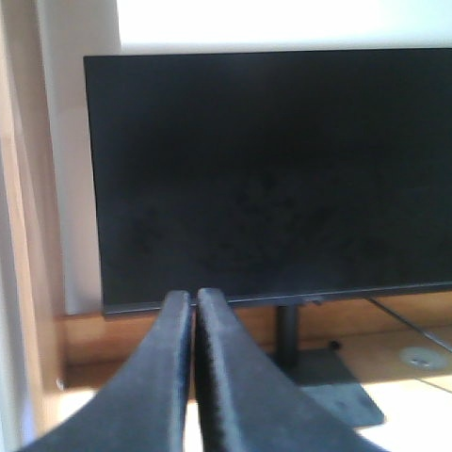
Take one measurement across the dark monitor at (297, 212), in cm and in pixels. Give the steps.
Actual size: about 30.6 cm
Edge pixels: (294, 52), (300, 300)
Size in pixels = sqrt((300 - 294)^2 + (300 - 52)^2) = 248 px
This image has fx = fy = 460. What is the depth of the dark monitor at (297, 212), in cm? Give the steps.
Depth = focal length * actual size / size in pixels = 460 * 30.6 / 248 = 56.8 cm
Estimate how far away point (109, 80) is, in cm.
52.0
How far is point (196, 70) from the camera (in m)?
0.530
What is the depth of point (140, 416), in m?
0.066
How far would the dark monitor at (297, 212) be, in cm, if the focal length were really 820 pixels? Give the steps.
Depth = focal length * actual size / size in pixels = 820 * 30.6 / 248 = 101.2 cm
